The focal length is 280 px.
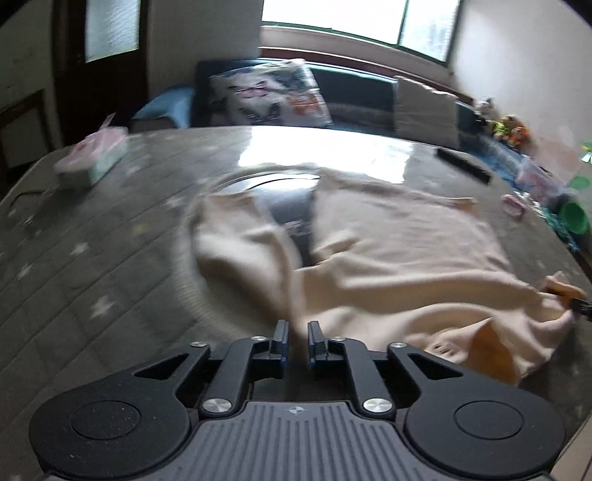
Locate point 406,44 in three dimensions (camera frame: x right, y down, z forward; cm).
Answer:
(112.0, -219.5, 195.2)

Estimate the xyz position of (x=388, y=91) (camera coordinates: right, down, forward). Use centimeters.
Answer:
(66.0, -120.6, 160.8)

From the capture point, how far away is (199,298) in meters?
0.229

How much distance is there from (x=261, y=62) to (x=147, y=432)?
195.1 centimetres

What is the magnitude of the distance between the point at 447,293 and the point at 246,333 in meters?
0.194

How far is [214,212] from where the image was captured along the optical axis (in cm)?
31.5

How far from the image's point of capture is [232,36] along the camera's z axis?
1344mm

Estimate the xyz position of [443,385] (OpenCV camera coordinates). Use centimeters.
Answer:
(4.2, 3.5, 6.3)

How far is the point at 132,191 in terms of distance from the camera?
1.070ft

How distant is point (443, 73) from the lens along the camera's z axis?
2064mm

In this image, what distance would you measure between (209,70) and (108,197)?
1638mm

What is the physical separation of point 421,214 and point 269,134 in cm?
33.6

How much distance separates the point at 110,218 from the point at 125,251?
7.5 cm

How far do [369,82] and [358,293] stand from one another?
6.187 ft

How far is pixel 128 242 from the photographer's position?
0.852 ft

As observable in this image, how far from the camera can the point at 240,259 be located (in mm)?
252

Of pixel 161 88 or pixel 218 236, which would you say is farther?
pixel 161 88

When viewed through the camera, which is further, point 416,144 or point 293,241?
point 416,144

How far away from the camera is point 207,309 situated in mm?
222

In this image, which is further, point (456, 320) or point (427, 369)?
point (456, 320)

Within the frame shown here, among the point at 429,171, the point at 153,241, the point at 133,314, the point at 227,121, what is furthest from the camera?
the point at 227,121

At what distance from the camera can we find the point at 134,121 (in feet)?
3.373

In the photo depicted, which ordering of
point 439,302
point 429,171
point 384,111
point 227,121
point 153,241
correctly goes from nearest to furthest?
point 439,302
point 153,241
point 429,171
point 227,121
point 384,111
